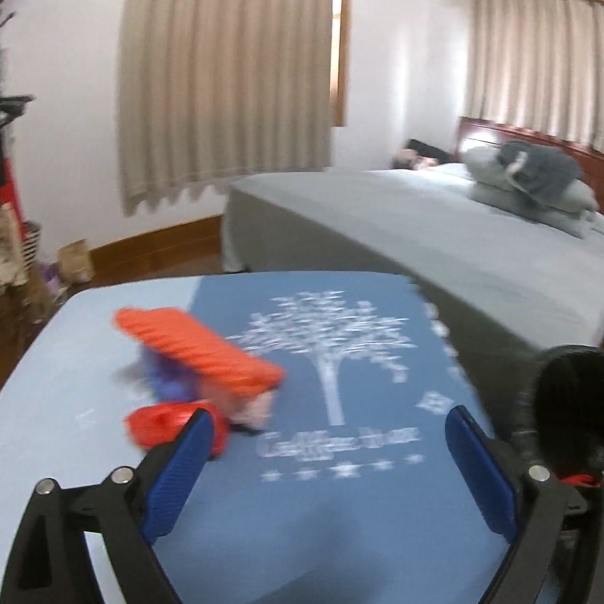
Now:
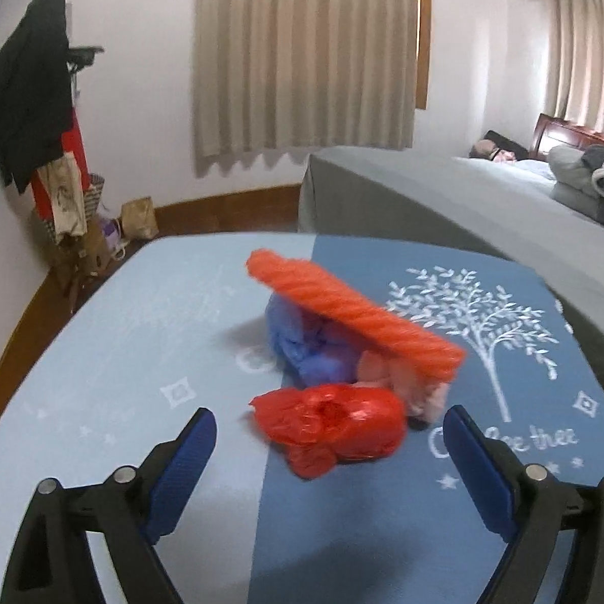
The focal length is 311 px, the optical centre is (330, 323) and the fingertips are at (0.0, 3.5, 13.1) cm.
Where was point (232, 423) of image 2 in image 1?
[122, 437]
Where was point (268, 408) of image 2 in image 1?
[132, 423]
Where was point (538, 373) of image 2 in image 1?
[383, 378]
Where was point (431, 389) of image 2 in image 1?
[243, 402]
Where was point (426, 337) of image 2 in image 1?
[225, 363]
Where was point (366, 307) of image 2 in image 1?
[187, 344]
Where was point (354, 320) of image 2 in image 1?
[177, 355]
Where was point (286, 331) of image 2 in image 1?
[149, 366]
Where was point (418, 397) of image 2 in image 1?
[236, 409]
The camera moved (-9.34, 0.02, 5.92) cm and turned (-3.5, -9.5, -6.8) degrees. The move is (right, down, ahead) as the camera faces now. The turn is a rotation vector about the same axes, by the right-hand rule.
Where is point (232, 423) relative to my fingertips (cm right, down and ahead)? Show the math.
In image 1: (122, 437)
Lens distortion: too large to triangulate
Estimated depth ~ 19.5 cm
Right of the camera ~ -6.6 cm
Down from the camera ~ 6.8 cm
Offset = (right, down, depth) - fingertips = (-6.6, 6.8, 19.5) - (0.0, 3.5, 13.1) = (-6.6, 3.3, 6.4) cm
Is that point where the fingertips would close? no
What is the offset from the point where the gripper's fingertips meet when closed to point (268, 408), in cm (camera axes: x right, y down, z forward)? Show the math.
In image 1: (132, 423)
Lens distortion: too large to triangulate
Estimated depth ~ 17.2 cm
Right of the camera ~ -3.5 cm
Down from the camera ~ 4.9 cm
Offset = (right, down, depth) - fingertips = (-3.5, 4.9, 17.2) - (0.0, 3.5, 13.1) = (-3.5, 1.4, 4.1) cm
Is that point where the fingertips would close? no
